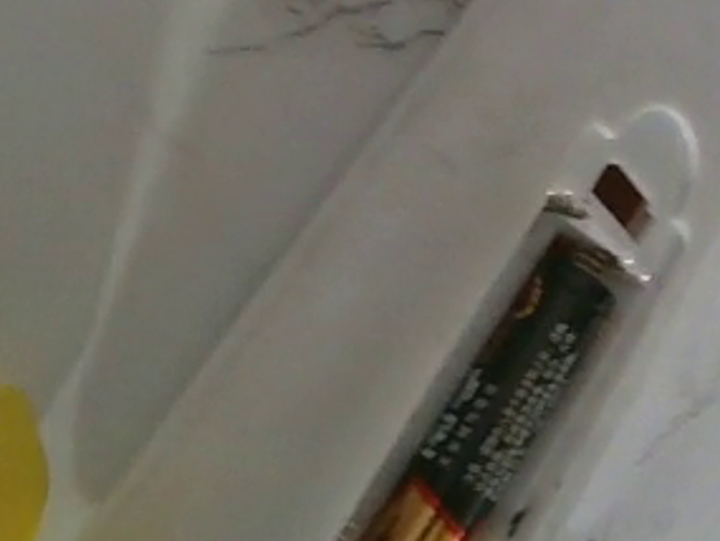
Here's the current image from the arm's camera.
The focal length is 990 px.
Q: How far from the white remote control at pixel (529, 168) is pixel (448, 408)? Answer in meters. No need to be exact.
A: Somewhere around 0.03 meters.
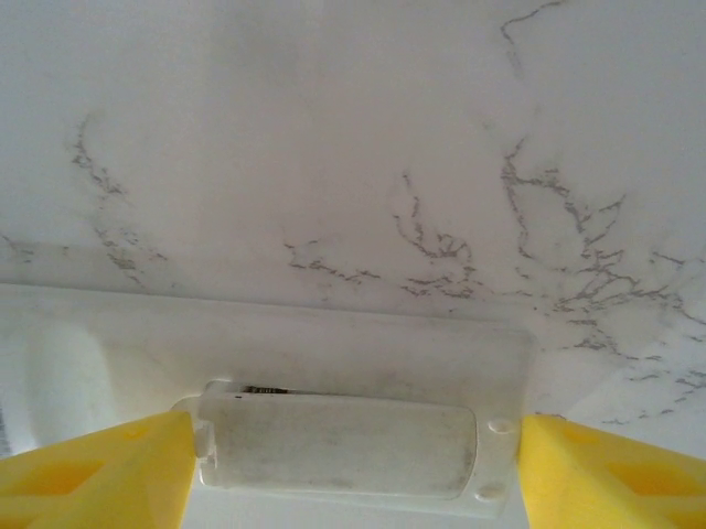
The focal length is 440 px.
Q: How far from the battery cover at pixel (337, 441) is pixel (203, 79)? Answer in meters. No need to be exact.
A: Somewhere around 0.09 meters.
